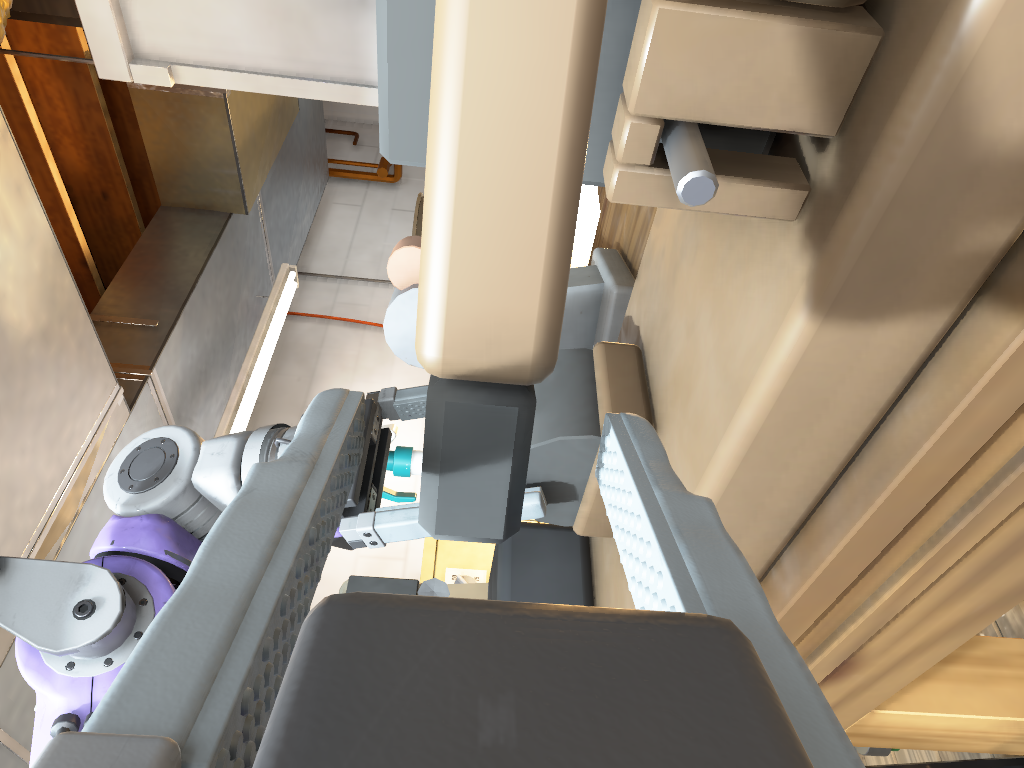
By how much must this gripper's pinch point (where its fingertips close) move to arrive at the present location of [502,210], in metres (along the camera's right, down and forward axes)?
(0.005, -0.043, -0.041)

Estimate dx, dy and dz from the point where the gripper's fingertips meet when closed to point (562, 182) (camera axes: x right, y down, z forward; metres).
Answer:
(0.016, -0.048, -0.042)

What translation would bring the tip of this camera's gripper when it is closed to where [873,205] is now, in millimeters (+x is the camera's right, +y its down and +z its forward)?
(109, -62, 31)

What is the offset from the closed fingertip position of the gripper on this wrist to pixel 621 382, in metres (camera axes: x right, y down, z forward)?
(0.069, -0.013, 0.232)

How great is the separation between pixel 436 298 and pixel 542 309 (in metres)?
0.02

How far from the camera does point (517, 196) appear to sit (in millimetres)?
126

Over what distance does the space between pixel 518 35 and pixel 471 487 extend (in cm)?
8.8

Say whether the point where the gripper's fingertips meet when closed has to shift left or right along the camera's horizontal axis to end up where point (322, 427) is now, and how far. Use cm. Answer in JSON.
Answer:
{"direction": "left", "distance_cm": 3.1}

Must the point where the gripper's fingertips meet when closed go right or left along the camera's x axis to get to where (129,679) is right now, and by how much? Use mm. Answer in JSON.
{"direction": "left", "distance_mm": 36}

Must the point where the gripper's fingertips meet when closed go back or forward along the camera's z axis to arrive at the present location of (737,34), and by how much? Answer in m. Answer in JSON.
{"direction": "forward", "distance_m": 0.024}

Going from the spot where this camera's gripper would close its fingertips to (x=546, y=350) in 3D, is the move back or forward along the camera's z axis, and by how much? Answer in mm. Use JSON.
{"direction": "back", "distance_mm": 30}

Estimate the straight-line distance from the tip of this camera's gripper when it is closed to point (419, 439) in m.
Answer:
3.35

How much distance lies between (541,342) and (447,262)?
0.93 inches

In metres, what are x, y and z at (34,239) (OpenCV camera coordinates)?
(-1.033, -0.312, 1.525)

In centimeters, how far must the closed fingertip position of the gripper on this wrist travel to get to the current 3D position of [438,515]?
2.4

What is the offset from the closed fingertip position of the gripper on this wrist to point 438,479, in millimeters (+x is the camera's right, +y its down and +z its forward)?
(-9, 9, -18)

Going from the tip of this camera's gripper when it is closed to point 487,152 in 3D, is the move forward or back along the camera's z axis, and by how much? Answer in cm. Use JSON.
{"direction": "back", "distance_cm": 4.5}

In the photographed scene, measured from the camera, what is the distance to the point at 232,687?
0.262 ft

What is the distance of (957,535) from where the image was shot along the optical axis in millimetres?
285

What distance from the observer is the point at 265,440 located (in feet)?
1.46
